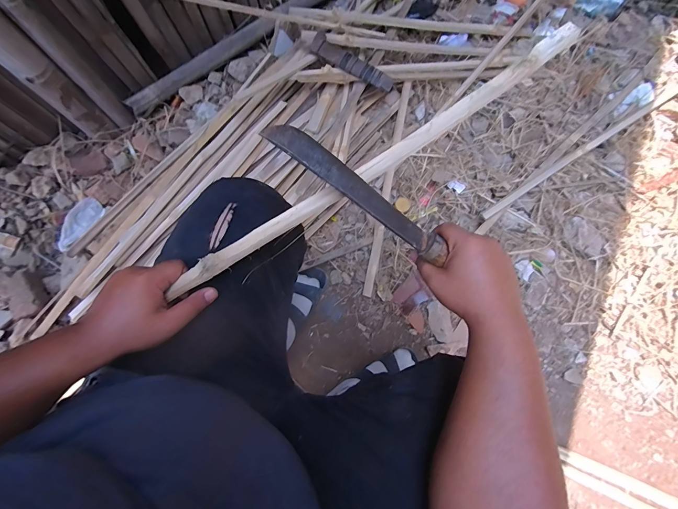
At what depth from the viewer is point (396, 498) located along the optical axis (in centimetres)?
34.9

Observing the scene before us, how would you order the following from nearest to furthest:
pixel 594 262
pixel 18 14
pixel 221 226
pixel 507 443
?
1. pixel 507 443
2. pixel 221 226
3. pixel 18 14
4. pixel 594 262

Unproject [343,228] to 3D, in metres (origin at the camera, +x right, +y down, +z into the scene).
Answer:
(0.012, -0.067, 0.818)

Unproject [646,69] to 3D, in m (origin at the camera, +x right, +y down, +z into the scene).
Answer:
(0.853, -0.513, 0.882)

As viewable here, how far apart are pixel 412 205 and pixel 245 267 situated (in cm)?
55.5

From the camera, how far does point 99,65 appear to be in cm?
72.6

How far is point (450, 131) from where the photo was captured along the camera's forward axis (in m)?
0.87

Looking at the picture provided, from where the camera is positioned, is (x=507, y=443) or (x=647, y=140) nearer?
(x=507, y=443)

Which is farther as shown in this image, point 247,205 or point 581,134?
point 581,134

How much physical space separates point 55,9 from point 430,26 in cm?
89.6

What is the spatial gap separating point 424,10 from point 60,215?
1140 mm

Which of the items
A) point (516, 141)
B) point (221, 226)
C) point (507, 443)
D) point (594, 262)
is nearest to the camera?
point (507, 443)

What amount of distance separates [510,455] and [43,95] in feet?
3.29

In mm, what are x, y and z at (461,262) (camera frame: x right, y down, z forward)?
(133, 8, 345)

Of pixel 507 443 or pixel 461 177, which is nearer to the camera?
pixel 507 443

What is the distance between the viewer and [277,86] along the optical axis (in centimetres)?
85.9

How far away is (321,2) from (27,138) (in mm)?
884

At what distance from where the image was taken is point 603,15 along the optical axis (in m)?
0.94

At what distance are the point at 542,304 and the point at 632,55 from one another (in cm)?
79.6

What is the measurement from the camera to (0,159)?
76.8 cm

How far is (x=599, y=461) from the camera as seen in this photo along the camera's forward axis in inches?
27.12

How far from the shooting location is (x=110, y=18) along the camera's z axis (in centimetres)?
69.2

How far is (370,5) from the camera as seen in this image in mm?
929
